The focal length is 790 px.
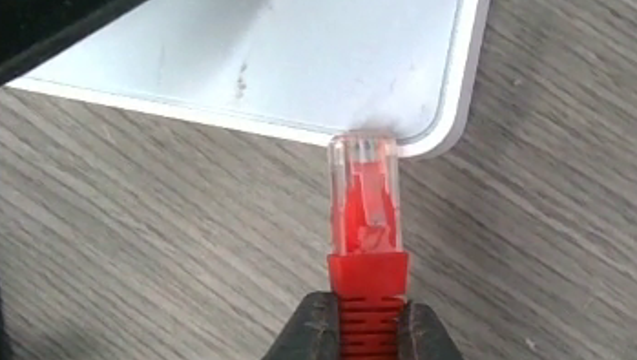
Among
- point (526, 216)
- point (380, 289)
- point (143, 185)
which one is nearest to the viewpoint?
point (380, 289)

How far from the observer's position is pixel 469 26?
0.463 ft

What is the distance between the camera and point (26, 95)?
193 mm

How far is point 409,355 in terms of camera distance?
111 mm

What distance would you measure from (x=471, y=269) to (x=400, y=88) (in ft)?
0.145

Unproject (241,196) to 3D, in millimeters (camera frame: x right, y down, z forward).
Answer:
(-17, 4, 179)

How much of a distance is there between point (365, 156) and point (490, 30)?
0.043 metres

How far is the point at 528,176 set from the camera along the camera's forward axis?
0.161 m

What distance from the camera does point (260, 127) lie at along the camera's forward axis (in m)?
0.153

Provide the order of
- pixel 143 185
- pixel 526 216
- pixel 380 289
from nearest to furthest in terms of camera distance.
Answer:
pixel 380 289
pixel 526 216
pixel 143 185

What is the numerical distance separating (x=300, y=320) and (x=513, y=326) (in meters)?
0.056

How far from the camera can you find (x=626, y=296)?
156 mm

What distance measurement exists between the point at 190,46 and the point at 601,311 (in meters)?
0.098

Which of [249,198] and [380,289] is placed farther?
[249,198]

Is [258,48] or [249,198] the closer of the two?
[258,48]

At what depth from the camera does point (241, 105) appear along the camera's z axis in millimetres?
153

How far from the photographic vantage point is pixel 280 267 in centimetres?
17.6

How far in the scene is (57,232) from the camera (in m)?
0.191

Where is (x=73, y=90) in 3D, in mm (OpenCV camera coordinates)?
(-49, -18, 164)

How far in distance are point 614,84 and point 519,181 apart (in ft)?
0.089

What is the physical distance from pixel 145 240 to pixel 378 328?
0.233 ft

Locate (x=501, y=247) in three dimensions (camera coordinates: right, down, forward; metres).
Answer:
(0.038, 0.014, 0.163)
